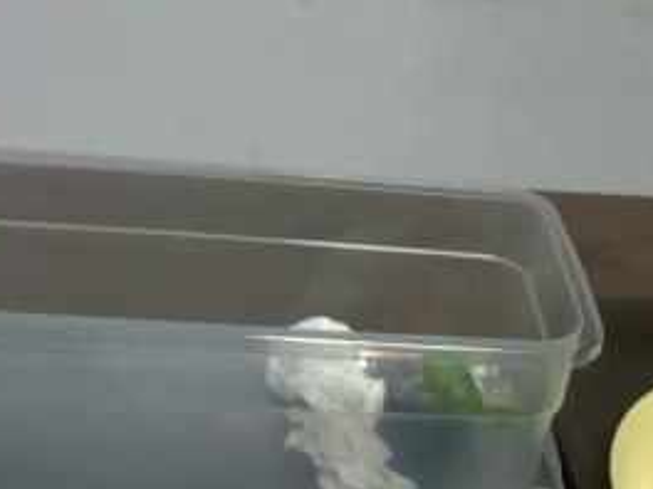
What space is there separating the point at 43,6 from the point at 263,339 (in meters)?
0.404

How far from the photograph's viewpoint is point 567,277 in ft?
0.930

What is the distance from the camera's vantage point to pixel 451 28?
559 mm

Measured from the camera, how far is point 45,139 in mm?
607

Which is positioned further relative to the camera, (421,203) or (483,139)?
(483,139)

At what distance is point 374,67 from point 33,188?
0.907 feet

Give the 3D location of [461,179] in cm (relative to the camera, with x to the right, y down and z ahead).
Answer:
(10.3, -4.9, 60.7)

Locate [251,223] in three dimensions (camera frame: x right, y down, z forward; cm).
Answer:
(-3.2, -0.9, 37.1)

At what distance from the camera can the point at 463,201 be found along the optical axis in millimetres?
353

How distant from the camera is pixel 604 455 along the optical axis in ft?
1.120

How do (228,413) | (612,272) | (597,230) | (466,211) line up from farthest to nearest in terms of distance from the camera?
(597,230) → (612,272) → (466,211) → (228,413)

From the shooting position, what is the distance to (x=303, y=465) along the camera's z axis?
277 millimetres

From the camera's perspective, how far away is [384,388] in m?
0.256

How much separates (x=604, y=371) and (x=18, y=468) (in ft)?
0.889

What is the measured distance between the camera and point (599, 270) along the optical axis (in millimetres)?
498

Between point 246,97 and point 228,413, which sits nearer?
point 228,413

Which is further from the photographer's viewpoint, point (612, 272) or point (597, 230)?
point (597, 230)

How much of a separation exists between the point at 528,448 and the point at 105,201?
21.3 cm

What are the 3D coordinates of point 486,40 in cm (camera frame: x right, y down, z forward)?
(11.2, -14.2, 56.1)

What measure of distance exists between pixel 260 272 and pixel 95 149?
0.906 ft

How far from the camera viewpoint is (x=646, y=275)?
1.626 ft

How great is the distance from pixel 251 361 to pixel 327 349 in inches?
0.95

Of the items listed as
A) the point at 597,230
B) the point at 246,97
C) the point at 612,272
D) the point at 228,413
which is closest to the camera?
the point at 228,413
